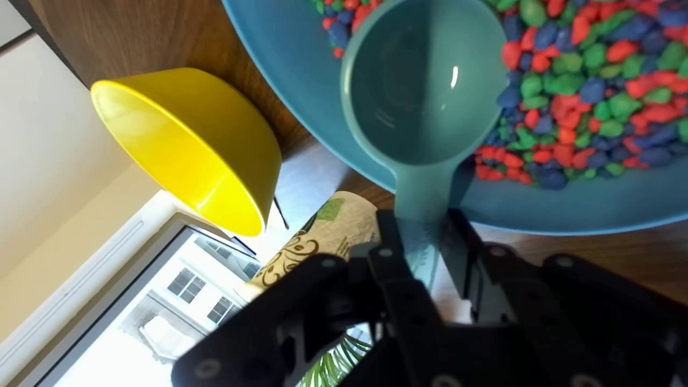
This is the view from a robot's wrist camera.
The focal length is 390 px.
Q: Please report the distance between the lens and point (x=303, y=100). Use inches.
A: about 6.9 inches
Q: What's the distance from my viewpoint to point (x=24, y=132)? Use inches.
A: about 53.2 inches
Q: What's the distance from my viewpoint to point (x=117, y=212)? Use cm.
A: about 153.3 centimetres
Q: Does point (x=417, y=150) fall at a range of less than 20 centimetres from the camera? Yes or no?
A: yes
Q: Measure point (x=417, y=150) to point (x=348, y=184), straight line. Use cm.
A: about 18.6 centimetres
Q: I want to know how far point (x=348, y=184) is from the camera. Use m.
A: about 0.340 metres
